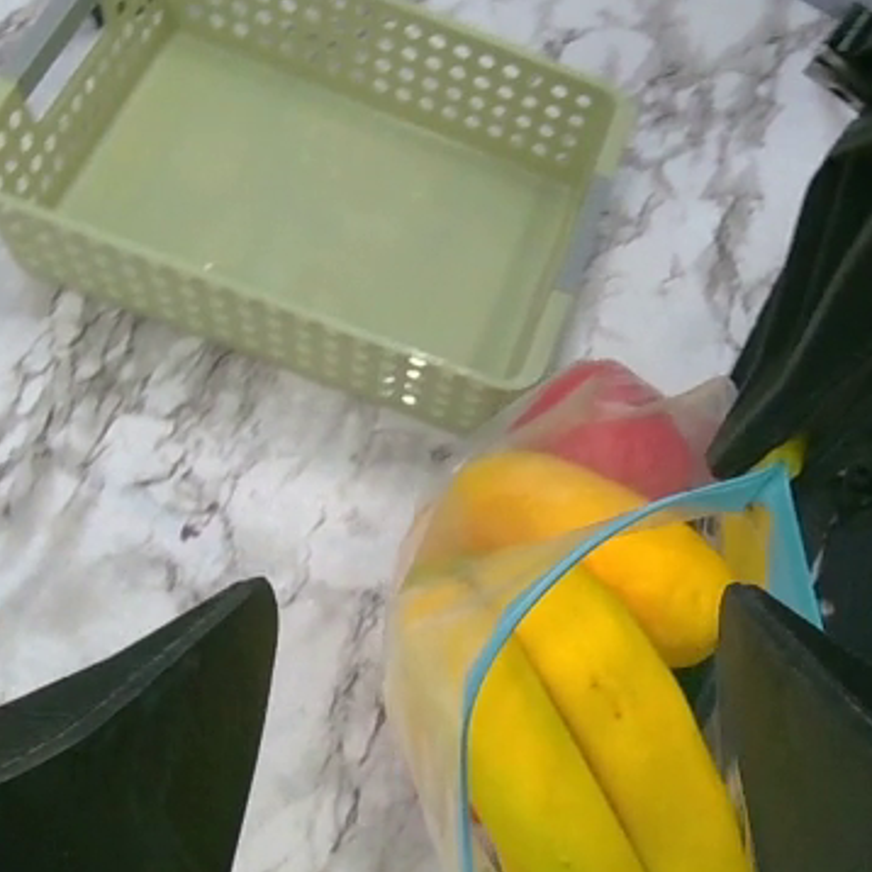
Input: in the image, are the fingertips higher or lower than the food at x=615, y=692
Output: The fingertips are higher in the image.
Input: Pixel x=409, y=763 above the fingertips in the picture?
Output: No.
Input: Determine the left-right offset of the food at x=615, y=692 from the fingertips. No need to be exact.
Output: My estimate is 0.03 m to the right.
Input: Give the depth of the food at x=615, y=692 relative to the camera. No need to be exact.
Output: Roughly 0.28 m.
